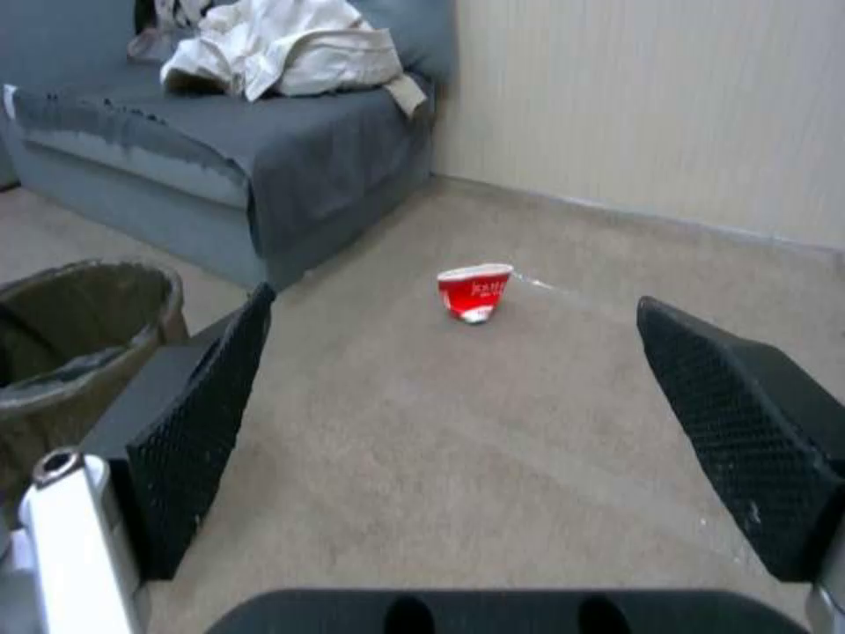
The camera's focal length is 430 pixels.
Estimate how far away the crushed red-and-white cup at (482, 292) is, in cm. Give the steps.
Real size ~ 12.9 cm
Edge pixels: (443, 300), (504, 289)
Apparent size = sqrt((504 - 443)**2 + (300 - 289)**2) = 62 px
Distance from the camera = focal length * real size / apparent size = 430 * 12.9 / 62 = 89.5 cm
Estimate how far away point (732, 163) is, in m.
1.086
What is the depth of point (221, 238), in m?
1.015
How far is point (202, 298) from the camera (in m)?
1.027
